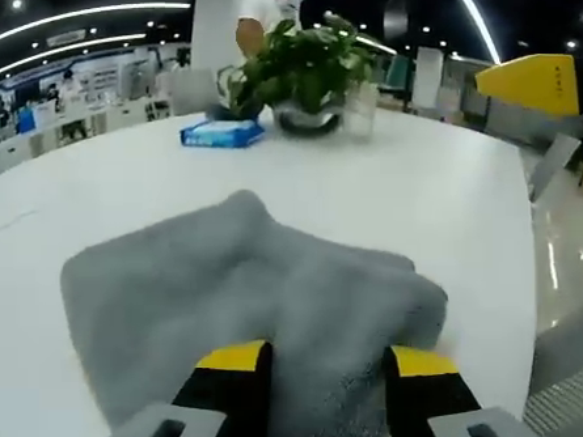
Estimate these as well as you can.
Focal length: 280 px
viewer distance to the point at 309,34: 20.0 inches
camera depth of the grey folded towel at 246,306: 5.3 inches
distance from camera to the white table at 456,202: 13.7 inches
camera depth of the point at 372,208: 12.3 inches
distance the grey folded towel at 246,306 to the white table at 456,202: 13.5 inches
